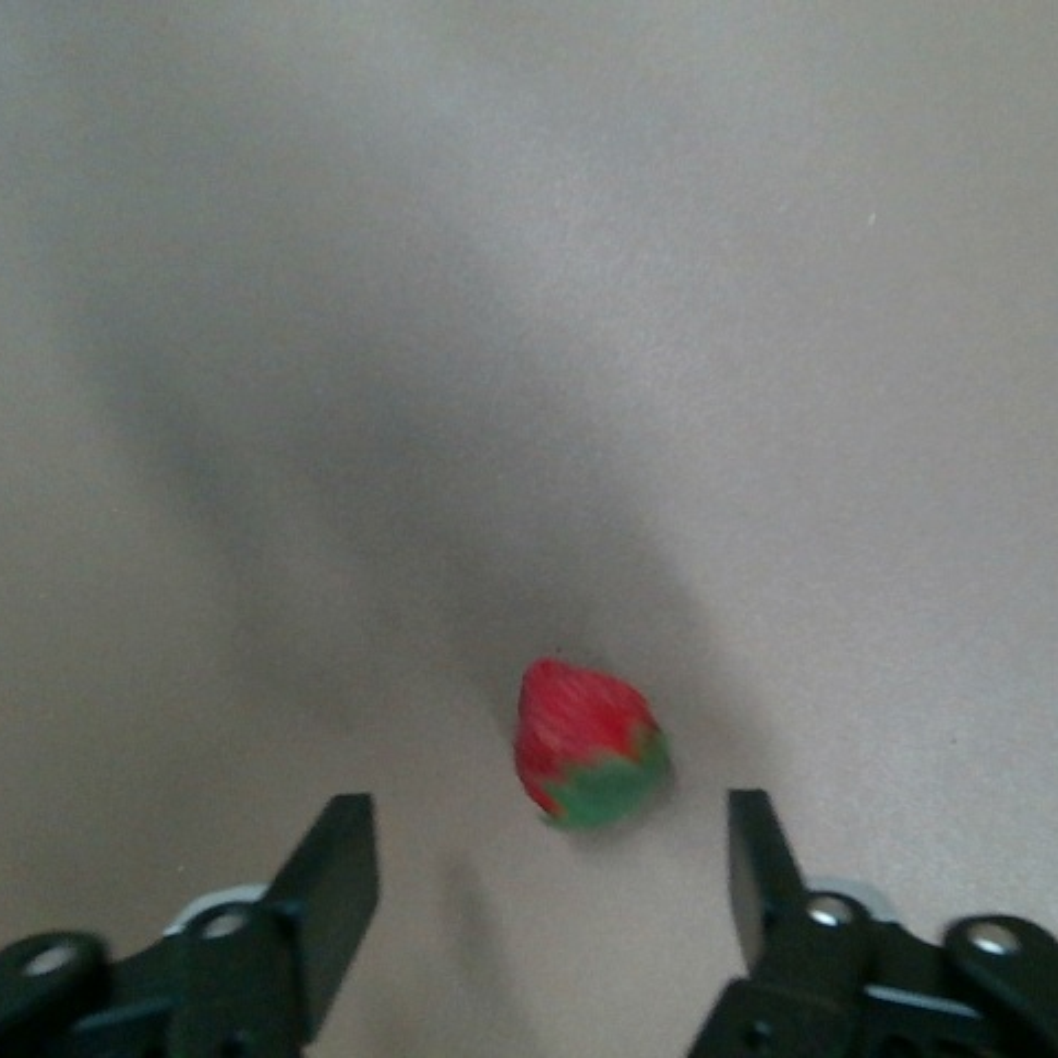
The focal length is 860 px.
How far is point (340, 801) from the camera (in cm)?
15.4
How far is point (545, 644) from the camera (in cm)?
19.1
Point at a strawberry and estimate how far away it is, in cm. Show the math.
Location: (591, 748)
Edges: (583, 826), (600, 673)
Size in the image = √((600 - 583)² + (826 - 673)²) = 154 px
True size ≈ 3.1 cm
Depth = focal length × true size / size in the image = 860 × 3.1 / 154 = 17.3 cm
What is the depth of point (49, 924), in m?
0.191
